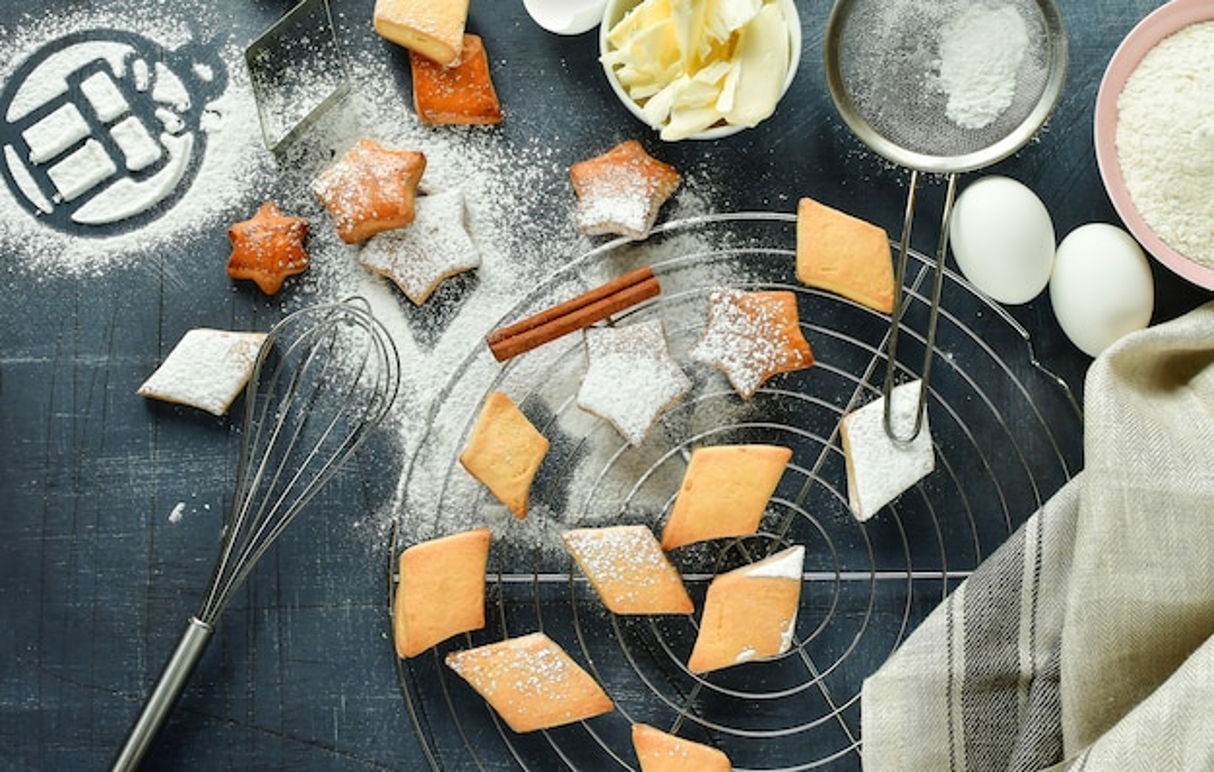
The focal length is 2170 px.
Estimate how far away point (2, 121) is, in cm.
98.1
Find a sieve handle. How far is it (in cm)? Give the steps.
Pixel: (906, 301)
Endpoints: (898, 441), (918, 171)
Span in the image = √((918 − 898)² + (441 − 171)²) = 271 px
Actual span ≈ 11.6 cm
Distance = focal length × actual span ÷ span in the image = 2170 × 11.6 ÷ 271 = 92.9 cm
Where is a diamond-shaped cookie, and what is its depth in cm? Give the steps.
Pixel: (206, 369)
Endpoints: (144, 396), (264, 338)
Span in the image = √((264 − 144)² + (396 − 338)²) = 133 px
Actual span ≈ 5.9 cm
Distance = focal length × actual span ÷ span in the image = 2170 × 5.9 ÷ 133 = 96.3 cm
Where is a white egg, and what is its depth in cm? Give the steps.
Pixel: (1100, 286)
Endpoints: (1100, 224), (1100, 352)
Span in the image = 352 − 224 = 128 px
Actual span ≈ 5.4 cm
Distance = focal length × actual span ÷ span in the image = 2170 × 5.4 ÷ 128 = 91.5 cm
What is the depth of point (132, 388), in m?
0.978
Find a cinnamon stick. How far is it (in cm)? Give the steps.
Pixel: (573, 315)
Endpoints: (489, 350), (656, 278)
Span in the image = √((656 − 489)² + (350 − 278)²) = 182 px
Actual span ≈ 8.0 cm
Distance = focal length × actual span ÷ span in the image = 2170 × 8.0 ÷ 182 = 95.4 cm
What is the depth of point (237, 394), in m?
0.970
